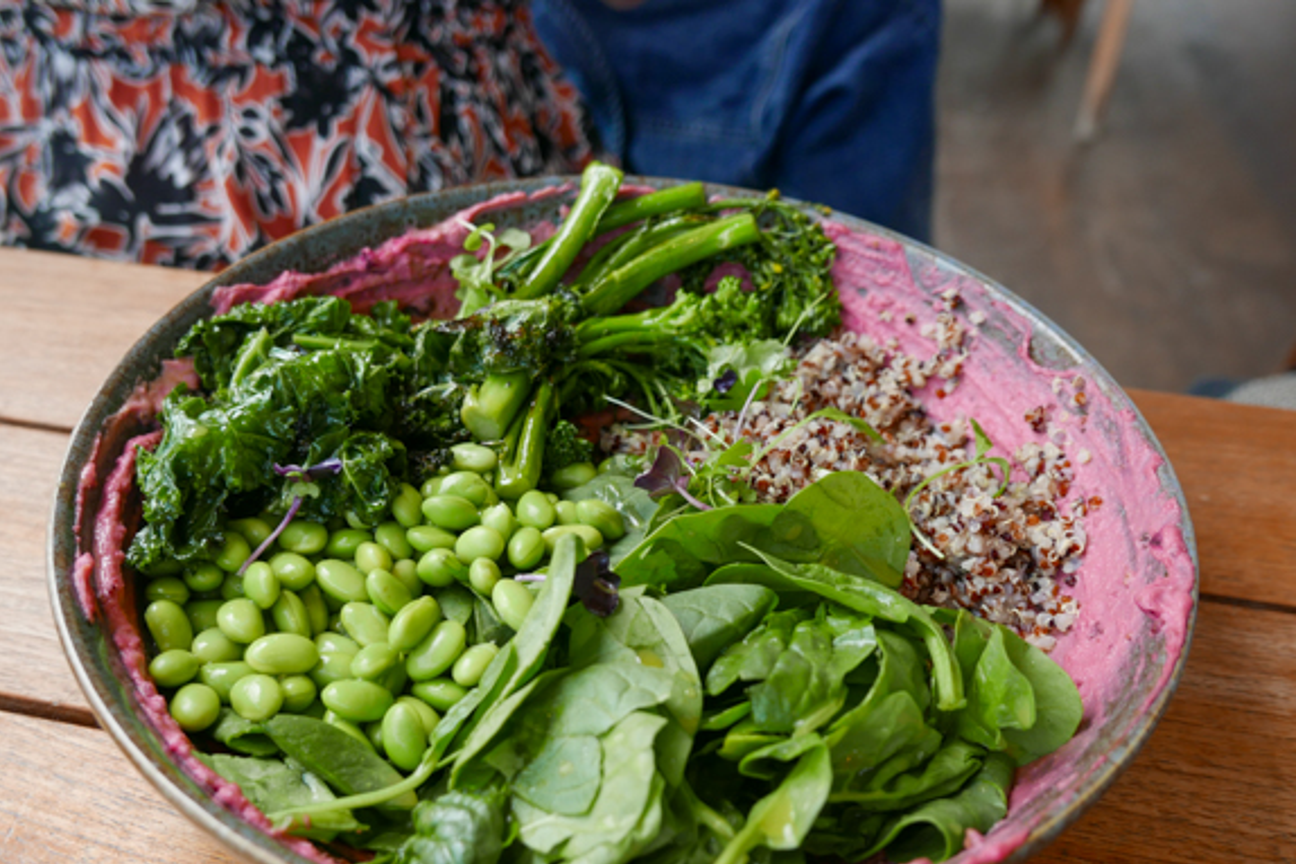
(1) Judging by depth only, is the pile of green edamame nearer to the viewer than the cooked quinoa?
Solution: yes
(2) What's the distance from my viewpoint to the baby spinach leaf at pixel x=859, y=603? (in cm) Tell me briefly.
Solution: It's 25.7 cm away.
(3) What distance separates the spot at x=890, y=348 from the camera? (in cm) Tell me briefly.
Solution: Depth: 34.6 cm.
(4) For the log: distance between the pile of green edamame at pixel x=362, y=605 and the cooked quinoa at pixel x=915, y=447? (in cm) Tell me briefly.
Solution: Close to 15.2 cm.
